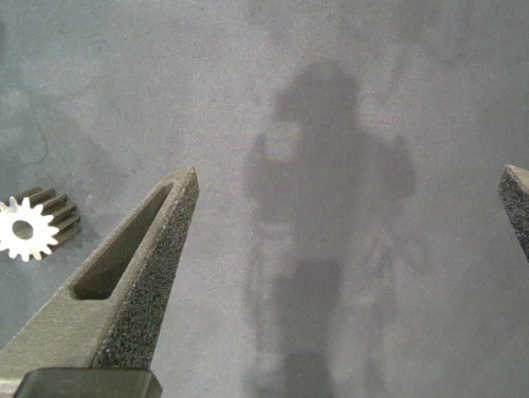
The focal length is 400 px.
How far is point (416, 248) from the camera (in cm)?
33.3
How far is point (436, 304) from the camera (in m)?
0.347
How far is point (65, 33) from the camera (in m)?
0.281
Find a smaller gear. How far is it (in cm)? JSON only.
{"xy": [34, 225], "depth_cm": 28.7}
